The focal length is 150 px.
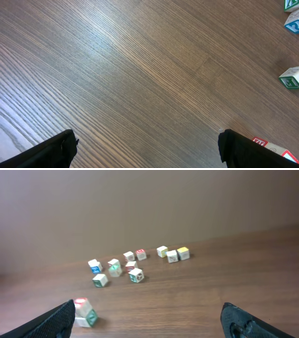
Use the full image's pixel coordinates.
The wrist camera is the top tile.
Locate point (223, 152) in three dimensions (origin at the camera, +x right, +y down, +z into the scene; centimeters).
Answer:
(4.6, 4.4, 9.6)

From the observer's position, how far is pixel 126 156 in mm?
268

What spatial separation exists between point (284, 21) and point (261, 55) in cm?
8.6

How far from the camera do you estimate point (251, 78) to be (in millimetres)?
292

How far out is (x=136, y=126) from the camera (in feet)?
0.892

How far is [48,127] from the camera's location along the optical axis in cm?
26.1

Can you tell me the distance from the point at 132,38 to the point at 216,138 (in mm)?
241

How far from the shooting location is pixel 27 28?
266 millimetres

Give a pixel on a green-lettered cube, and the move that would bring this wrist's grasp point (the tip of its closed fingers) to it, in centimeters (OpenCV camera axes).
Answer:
[289,77], offset (25.4, -4.6, 17.7)

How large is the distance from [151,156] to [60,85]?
0.670 ft

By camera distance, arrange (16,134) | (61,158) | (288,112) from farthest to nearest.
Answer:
(288,112)
(16,134)
(61,158)

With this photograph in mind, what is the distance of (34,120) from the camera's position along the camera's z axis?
260 millimetres

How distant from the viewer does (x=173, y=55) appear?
283 millimetres

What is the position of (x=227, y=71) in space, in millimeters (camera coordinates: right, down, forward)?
(147, -25, 289)

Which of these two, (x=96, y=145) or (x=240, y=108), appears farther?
(x=240, y=108)

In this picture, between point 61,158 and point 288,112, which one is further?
point 288,112

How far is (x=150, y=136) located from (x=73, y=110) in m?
0.146

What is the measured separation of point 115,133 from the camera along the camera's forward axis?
0.269m
